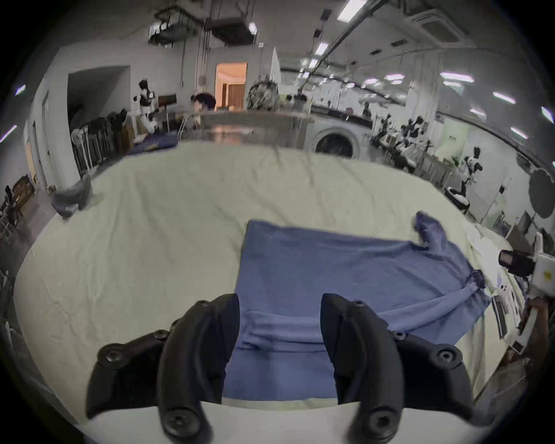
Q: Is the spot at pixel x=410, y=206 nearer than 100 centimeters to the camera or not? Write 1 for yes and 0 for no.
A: 1
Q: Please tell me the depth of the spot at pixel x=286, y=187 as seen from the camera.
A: It's roughly 46.1 centimeters from the lens.
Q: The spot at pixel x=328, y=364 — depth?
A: Roughly 15.4 centimeters from the viewpoint.
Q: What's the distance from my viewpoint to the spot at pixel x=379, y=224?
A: Somewhere near 38.3 centimeters.
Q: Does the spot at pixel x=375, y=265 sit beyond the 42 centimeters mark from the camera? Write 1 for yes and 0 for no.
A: 0
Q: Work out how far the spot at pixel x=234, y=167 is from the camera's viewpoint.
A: Close to 53.1 centimeters.
